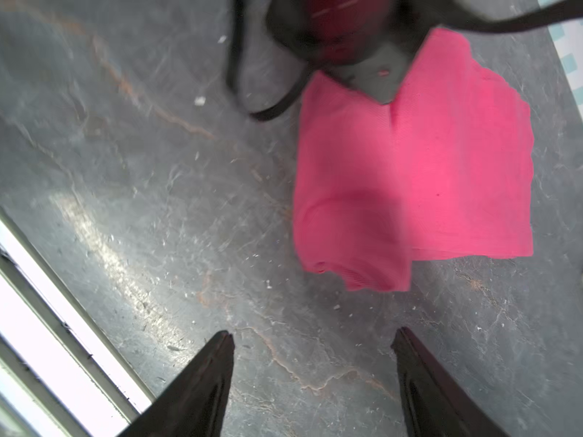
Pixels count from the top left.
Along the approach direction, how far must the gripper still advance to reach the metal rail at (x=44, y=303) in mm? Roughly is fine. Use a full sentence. The gripper's remaining advance to be level with the metal rail at (x=44, y=303) is 66 millimetres.
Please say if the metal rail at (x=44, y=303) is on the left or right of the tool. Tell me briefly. The metal rail at (x=44, y=303) lies to the gripper's left.
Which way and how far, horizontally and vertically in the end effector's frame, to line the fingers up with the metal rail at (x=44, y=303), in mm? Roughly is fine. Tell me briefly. Move the gripper 195 millimetres left and 44 millimetres down.
